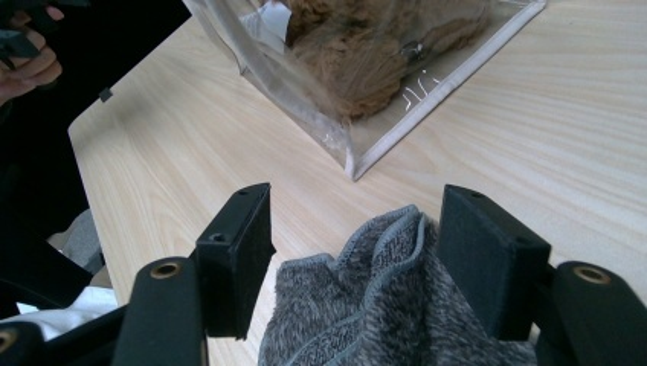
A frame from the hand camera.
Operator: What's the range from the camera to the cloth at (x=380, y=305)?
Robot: About 0.147 m from the camera.
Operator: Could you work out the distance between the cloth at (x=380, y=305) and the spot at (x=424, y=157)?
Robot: It's about 0.115 m.
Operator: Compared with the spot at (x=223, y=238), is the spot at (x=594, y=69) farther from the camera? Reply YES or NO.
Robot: YES
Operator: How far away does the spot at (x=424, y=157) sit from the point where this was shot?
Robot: The spot at (x=424, y=157) sits about 0.226 m away.
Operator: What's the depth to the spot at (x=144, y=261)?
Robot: The camera is 0.290 m from the spot at (x=144, y=261).
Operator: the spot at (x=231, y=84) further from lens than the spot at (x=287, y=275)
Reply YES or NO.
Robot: YES
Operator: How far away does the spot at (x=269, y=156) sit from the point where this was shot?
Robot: It's about 0.297 m away.
